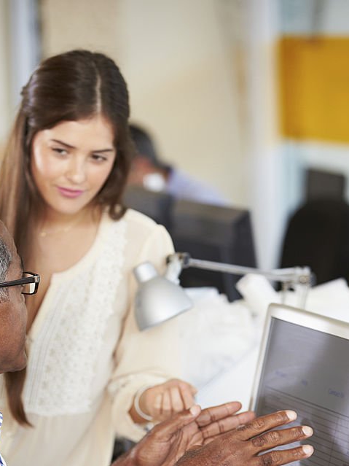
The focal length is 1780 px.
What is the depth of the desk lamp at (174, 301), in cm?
288.9
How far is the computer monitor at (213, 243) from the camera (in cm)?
361.4
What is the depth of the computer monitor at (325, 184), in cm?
798.1
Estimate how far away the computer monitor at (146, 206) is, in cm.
406.5
